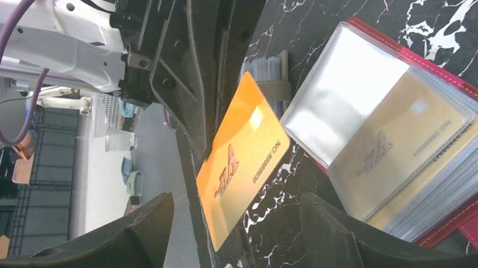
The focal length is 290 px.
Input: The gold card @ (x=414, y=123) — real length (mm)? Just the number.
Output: 86
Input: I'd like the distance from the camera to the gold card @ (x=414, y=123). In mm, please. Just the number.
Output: 165
